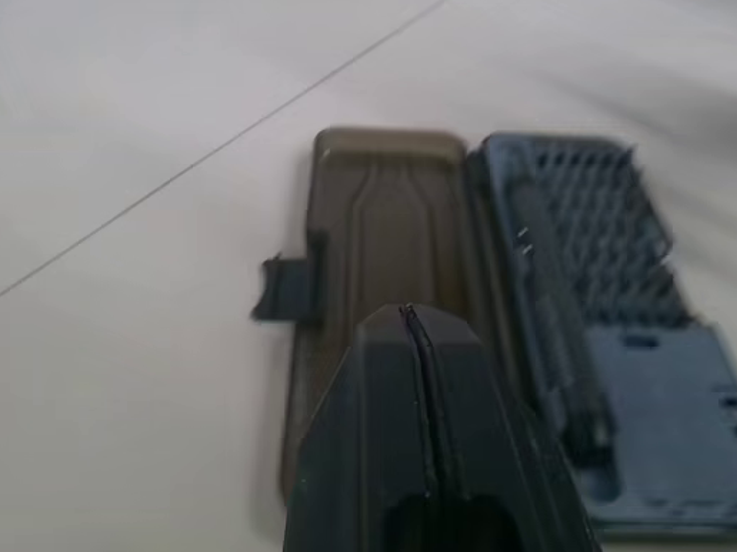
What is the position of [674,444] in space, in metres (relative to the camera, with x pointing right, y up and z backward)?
(0.103, -0.057, -0.191)

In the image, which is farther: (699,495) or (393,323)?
(699,495)

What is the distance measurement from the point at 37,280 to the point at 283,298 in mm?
109

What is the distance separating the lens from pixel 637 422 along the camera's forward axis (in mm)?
195

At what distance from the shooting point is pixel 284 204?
28.1cm

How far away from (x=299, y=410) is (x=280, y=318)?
4.4cm

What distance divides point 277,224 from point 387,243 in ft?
0.183

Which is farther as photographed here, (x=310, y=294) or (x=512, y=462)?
(x=310, y=294)

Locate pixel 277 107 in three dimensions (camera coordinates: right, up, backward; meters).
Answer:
(-0.054, 0.101, -0.336)

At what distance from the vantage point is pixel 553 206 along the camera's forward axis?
267mm

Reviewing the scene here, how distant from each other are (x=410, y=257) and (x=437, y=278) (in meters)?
0.016

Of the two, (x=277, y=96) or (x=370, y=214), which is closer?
(x=370, y=214)

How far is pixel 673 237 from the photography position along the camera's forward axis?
0.281 meters

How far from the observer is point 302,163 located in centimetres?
30.4

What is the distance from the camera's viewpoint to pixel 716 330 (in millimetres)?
226

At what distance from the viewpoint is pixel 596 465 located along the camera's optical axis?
7.25 inches

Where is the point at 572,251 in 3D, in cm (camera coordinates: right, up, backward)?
(8.9, 1.1, -24.8)

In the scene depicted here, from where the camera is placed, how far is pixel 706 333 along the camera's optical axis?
0.742 ft

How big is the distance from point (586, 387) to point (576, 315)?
0.106 ft

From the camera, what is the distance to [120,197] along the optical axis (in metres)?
0.276

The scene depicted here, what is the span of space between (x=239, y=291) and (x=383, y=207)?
0.079 meters

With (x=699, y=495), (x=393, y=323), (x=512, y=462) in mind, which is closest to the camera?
(x=512, y=462)

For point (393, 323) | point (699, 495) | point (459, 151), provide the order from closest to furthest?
point (393, 323)
point (699, 495)
point (459, 151)
